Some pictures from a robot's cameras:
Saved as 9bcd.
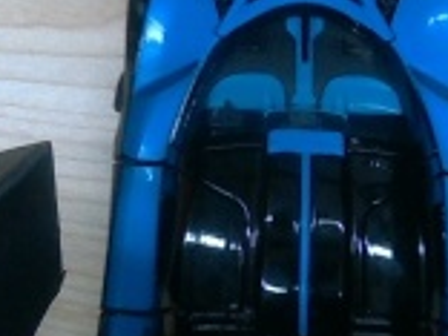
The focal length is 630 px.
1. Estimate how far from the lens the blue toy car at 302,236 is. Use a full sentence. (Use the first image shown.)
In camera coordinates, the blue toy car at 302,236 has a depth of 3.2 inches.
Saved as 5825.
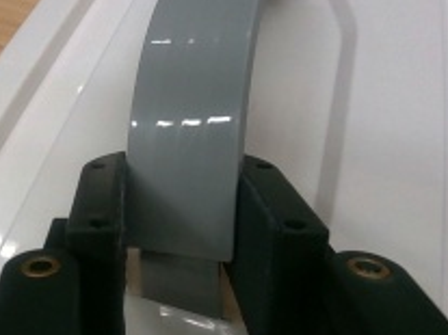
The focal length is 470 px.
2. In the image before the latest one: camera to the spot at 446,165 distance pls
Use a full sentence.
Relative to the camera, the spot at 446,165 sits at a depth of 3.4 inches.
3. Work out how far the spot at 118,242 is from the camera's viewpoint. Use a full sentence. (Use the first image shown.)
The spot at 118,242 sits 3.4 inches from the camera.
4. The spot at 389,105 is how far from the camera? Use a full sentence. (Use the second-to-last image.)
The z-distance from the camera to the spot at 389,105 is 3.5 inches.
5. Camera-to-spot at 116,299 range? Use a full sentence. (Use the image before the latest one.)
The camera depth at the spot at 116,299 is 3.3 inches.
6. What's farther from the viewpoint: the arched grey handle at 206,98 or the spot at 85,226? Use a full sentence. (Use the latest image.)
Of the arched grey handle at 206,98 and the spot at 85,226, the more distant from the viewpoint is the arched grey handle at 206,98.
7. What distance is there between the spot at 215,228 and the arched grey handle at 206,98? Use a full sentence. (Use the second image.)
The actual distance between the spot at 215,228 and the arched grey handle at 206,98 is close to 1.1 inches.
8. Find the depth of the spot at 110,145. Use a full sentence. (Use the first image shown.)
The depth of the spot at 110,145 is 5.2 inches.
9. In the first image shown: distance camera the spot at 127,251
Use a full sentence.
From the look of it, the spot at 127,251 is 3.4 inches from the camera.
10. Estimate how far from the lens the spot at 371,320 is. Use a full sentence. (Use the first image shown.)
The camera depth at the spot at 371,320 is 3.2 inches.
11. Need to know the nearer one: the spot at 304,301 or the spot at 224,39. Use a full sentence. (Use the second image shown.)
Depth-wise, of the spot at 304,301 and the spot at 224,39, the nearer is the spot at 304,301.
